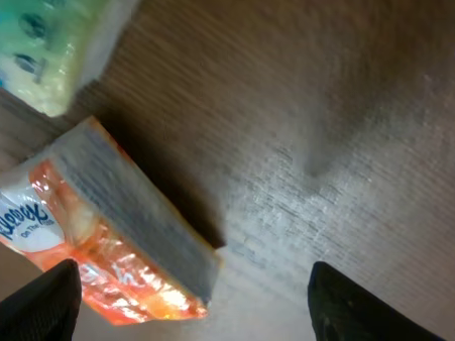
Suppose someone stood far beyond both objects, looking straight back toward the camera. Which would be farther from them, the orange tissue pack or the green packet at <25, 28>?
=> the green packet
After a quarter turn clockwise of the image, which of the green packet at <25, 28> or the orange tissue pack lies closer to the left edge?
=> the orange tissue pack
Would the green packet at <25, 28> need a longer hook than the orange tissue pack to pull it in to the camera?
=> no
